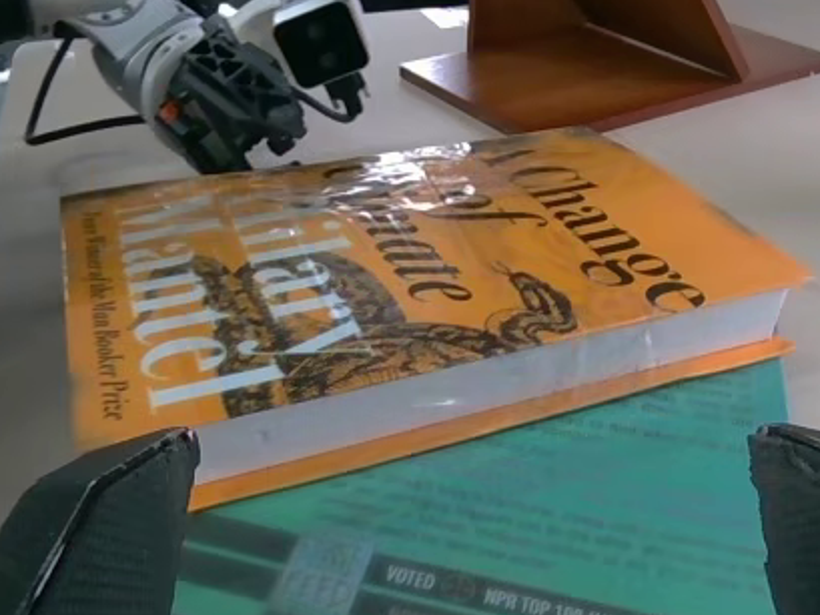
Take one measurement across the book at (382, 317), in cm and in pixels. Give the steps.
Physical size: about 26.7 cm
Endpoints: (71, 359), (797, 263)
Apparent size = sqrt((797 - 71)^2 + (359 - 263)^2) = 732 px
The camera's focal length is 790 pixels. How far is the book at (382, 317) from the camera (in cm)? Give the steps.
Depth = focal length * physical size / apparent size = 790 * 26.7 / 732 = 28.8 cm
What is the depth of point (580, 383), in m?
0.28
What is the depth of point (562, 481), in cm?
25.1
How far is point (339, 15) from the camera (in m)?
0.39
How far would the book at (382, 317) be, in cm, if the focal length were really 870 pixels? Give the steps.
Depth = focal length * physical size / apparent size = 870 * 26.7 / 732 = 31.7 cm
